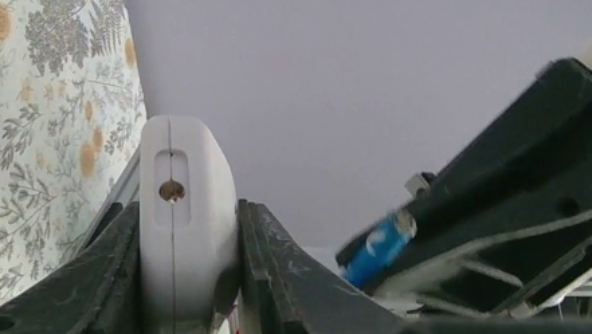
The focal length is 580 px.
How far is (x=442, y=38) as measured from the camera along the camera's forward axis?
2.638 feet

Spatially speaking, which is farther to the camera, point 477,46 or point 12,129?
point 477,46

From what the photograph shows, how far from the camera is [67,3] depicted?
1.865ft

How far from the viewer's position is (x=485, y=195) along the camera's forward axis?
0.235m

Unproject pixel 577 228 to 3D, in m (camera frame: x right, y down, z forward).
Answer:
(0.107, 0.023, 0.242)

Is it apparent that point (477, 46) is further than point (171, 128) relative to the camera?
Yes

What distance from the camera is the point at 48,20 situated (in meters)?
0.524

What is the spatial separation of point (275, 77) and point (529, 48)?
0.338 meters

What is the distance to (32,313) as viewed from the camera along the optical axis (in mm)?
73

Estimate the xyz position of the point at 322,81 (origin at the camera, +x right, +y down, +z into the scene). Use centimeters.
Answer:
(3.5, -12.3, 83.3)

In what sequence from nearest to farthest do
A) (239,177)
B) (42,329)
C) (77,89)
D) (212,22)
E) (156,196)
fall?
1. (42,329)
2. (156,196)
3. (77,89)
4. (212,22)
5. (239,177)

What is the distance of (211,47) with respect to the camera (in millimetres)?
810

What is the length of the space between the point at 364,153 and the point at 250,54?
0.226 m

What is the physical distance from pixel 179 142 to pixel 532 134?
16.4cm

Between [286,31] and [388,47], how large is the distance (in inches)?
5.55

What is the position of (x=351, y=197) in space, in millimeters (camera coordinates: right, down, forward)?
(81, 47, 920)

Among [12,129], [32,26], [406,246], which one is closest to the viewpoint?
[406,246]

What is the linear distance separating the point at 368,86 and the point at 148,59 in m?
0.318

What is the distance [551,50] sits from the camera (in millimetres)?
811

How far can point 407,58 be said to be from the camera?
2.681 feet

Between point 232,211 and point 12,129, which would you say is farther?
point 12,129

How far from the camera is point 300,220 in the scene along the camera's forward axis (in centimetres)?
94.1

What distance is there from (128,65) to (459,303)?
1.995 feet
